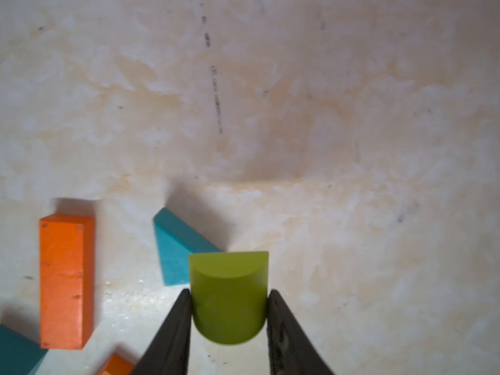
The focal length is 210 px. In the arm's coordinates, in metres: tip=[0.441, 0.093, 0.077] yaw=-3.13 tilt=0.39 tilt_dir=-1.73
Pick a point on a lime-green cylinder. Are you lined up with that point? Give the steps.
Lime-green cylinder: pixel (228, 272)
Spot straight below the gripper: (222, 305)
Offset right in the image ≈ 0.001 m
Offset up in the image ≈ 0.018 m
Image right, in the arm's axes = (cos(yaw), sin(yaw)) = (cos(-3.13), sin(-3.13)) = (-1.000, -0.012)
Image up, in the arm's axes = (-sin(yaw), cos(yaw)) = (0.012, -1.000)
Move = offset right * image right + offset up * image up = 0.001 * (-1.000, -0.012) + 0.018 * (0.012, -1.000) = (-0.001, -0.018) m
New position = tip + move = (0.441, 0.093) + (-0.001, -0.018) = (0.440, 0.075) m
Distance to move = sqrt((-0.001)^2 + (-0.018)^2) = 0.018 m
Lined up (within 0.02 m)? 0.018 < 0.02, so yes
